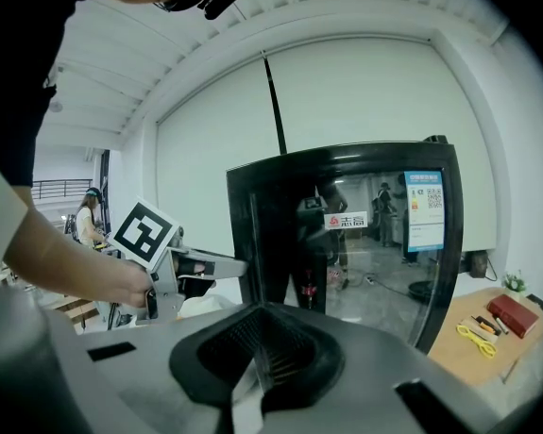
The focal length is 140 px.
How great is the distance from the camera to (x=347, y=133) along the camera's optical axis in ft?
2.778

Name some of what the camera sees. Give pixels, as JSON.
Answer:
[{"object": "glass fridge door", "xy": [378, 286]}, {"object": "blue-and-white sticker", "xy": [423, 210]}, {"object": "small red-and-white label", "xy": [346, 221]}]

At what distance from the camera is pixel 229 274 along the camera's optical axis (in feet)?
0.648

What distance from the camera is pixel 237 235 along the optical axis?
0.232 m

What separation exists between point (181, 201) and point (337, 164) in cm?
162.6

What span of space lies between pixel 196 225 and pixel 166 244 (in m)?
1.370

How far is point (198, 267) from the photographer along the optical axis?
0.171 m

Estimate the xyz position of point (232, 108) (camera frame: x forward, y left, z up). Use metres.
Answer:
(1.103, 0.332, 0.977)

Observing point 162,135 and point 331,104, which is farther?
point 162,135

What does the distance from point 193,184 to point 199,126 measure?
602 millimetres

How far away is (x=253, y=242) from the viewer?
24.5 centimetres

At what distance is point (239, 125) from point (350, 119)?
85.7 centimetres

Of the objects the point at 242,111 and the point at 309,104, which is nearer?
the point at 309,104

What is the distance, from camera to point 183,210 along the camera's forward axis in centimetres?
140.3

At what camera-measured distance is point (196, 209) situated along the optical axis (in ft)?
4.361

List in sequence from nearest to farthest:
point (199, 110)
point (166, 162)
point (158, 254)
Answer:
point (158, 254)
point (199, 110)
point (166, 162)

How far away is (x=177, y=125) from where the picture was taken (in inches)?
53.60

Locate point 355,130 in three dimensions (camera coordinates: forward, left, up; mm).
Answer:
(823, -565, 588)
